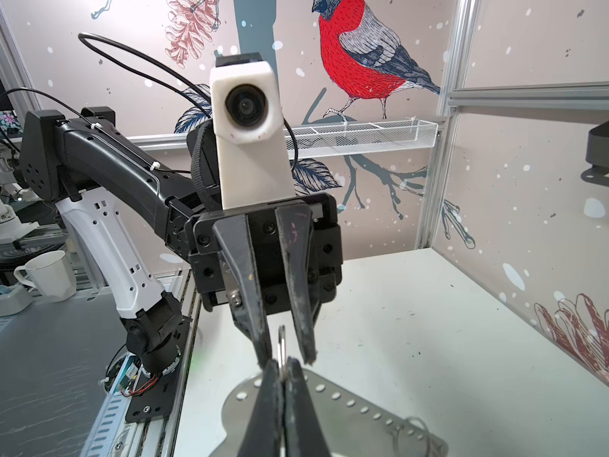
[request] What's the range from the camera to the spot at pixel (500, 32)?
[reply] 600 millimeters
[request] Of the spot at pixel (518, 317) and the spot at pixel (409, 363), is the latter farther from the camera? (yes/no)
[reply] no
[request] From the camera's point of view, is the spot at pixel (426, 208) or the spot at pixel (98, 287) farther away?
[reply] the spot at pixel (426, 208)
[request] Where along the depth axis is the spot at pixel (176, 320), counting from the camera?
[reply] 449 millimeters
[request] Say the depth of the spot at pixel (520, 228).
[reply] 618 millimeters
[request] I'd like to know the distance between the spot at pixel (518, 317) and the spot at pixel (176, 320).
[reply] 710 millimeters
